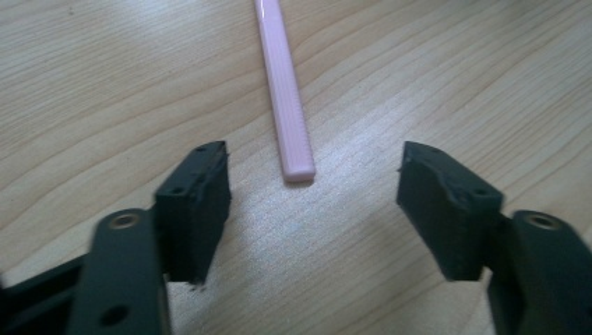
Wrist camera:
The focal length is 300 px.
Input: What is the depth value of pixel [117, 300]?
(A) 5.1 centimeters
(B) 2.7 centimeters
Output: A
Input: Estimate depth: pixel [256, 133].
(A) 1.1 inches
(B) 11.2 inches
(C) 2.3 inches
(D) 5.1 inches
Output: D
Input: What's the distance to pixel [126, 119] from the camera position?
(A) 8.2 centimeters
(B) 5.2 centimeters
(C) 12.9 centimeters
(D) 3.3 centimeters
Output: C
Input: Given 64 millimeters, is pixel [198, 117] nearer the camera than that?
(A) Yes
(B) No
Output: B
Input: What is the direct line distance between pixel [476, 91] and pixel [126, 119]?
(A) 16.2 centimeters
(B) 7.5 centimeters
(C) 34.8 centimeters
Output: A
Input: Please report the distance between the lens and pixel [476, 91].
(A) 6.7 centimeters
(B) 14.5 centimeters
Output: B
